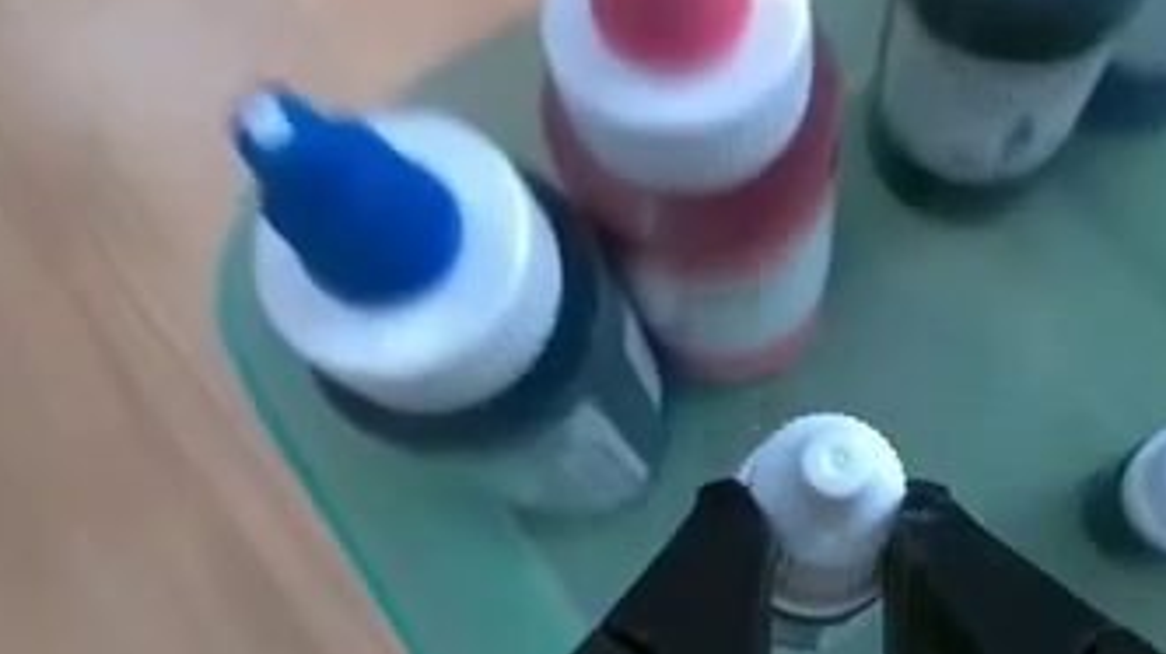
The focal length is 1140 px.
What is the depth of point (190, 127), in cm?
22.3
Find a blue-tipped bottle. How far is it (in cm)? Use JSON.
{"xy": [421, 302], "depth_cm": 10.5}
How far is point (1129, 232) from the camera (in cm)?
20.3
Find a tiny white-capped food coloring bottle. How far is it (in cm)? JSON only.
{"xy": [821, 498], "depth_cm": 10.3}
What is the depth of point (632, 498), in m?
0.196
